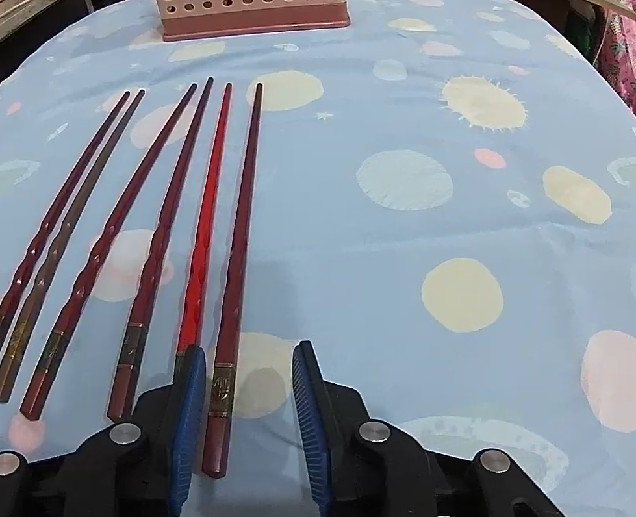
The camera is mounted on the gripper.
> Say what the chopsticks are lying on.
The chopsticks are lying on a light blue patterned tablecloth.
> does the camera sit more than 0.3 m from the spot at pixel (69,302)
No.
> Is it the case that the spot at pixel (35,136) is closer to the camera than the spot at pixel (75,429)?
No.
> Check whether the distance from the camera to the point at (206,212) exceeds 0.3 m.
No.
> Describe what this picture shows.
A black two-fingered gripper with blue inner pads reaches over a table with a light blue patterned cloth, where six chopsticks lie in a row near a reddish-brown object with holes in it.
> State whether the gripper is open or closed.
It is open.
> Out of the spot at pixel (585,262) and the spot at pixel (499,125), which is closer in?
The spot at pixel (585,262).
